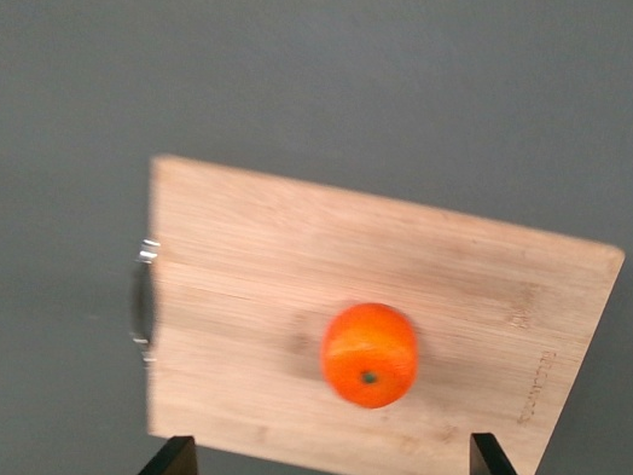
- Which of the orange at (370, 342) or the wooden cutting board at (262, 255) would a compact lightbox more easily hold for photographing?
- the orange
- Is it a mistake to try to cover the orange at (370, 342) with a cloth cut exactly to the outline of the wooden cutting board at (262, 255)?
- no
